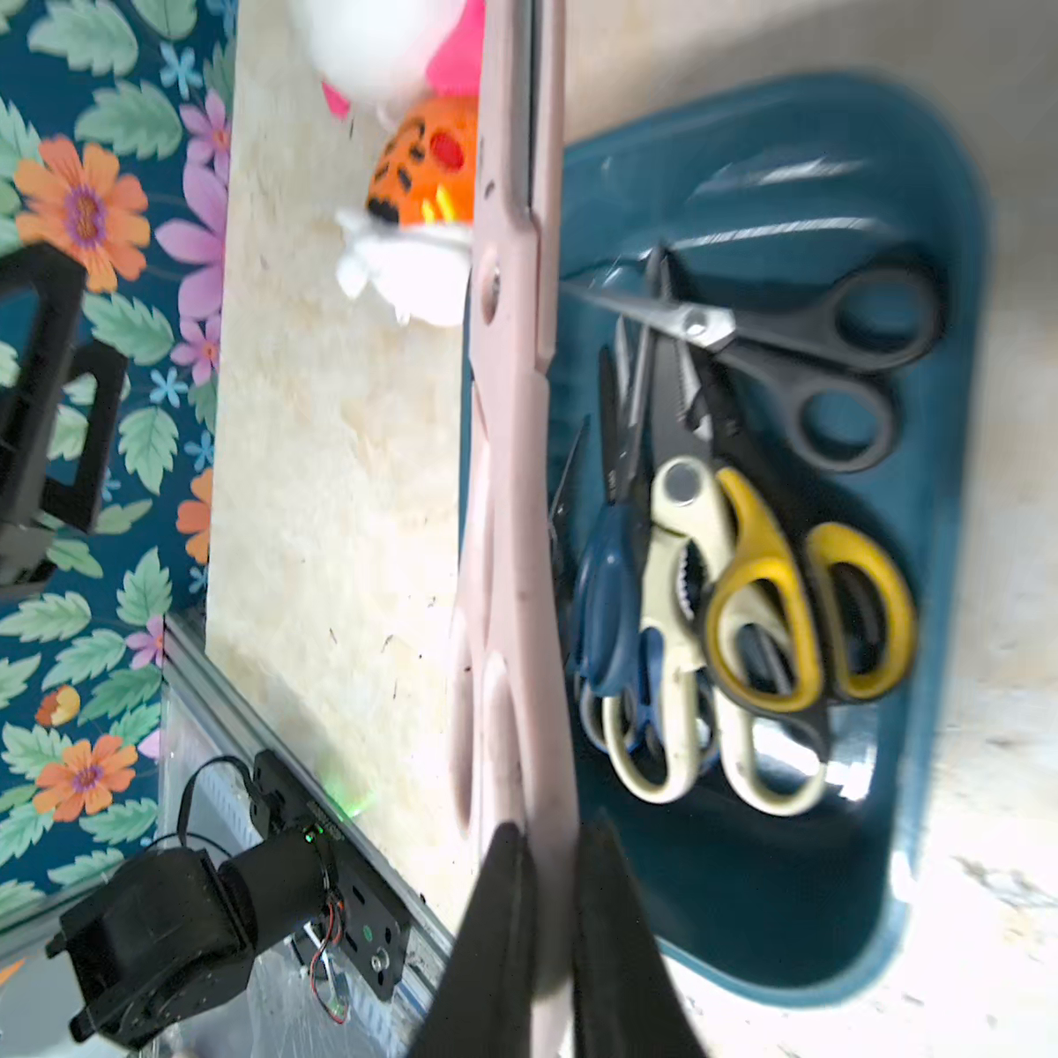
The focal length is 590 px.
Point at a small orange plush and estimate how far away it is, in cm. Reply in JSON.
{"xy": [424, 174], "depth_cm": 24.3}
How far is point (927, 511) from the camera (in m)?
0.193
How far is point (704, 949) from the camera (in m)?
0.194
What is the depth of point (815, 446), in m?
0.210
